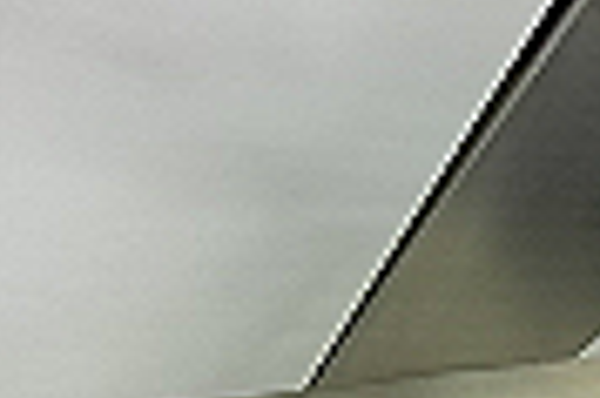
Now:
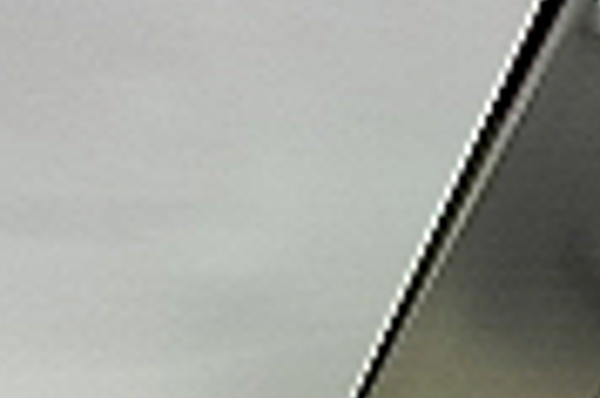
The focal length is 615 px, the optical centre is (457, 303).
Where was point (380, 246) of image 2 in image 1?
[409, 159]
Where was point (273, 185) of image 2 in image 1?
[326, 95]
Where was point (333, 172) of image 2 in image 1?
[377, 92]
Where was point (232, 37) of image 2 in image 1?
out of view
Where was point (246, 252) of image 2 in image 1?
[298, 146]
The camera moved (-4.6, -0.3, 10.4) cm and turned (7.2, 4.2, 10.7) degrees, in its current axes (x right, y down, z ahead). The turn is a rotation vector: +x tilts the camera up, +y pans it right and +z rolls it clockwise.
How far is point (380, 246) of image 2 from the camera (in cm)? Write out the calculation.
Same point in image 1: (409, 159)
Lens distortion: small
Corrected for the turn = (409, 159) rotated by (-7.2, -4.2, -10.7) degrees = (346, 253)
Parallax in x = 346 - 380 = -34 px
Pixels from centre = 346 - 457 = -111 px
Depth = (focal length * move right - pixels from centre * move ahead) / parallax = (615 * (-4.6) - (-111) * 10.4) / (-34) = (-2829 - (-1154.4)) / (-34) = -1674.6 / (-34) = 49.3 cm
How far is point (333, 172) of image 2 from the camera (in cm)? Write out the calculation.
Same point in image 1: (377, 92)
Lens distortion: small
Corrected for the turn = (377, 92) rotated by (-7.2, -4.2, -10.7) degrees = (304, 195)
Parallax in x = 304 - 333 = -29 px
Pixels from centre = 304 - 457 = -153 px
Depth = (focal length * move right - pixels from centre * move ahead) / parallax = (615 * (-4.6) - (-153) * 10.4) / (-29) = (-2829 - (-1591.2)) / (-29) = -1237.8 / (-29) = 42.7 cm
